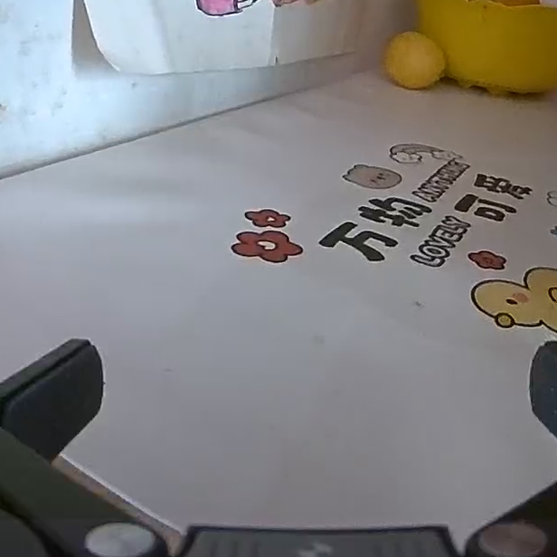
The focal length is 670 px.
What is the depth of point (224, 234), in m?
0.307
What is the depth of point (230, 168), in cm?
38.6
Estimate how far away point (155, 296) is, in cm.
24.8
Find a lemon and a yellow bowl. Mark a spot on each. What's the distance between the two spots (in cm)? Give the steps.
Lemon: pixel (412, 56), depth ≈ 64.0 cm
Yellow bowl: pixel (498, 48), depth ≈ 64.2 cm
Offset across the image ≈ 8.8 cm
Depth offset = 64.2 − 64.0 = 0.2 cm
Straight-line distance = √(offset across the image² + depth offset²) = √(8.8² + 0.2²) = 8.8 cm
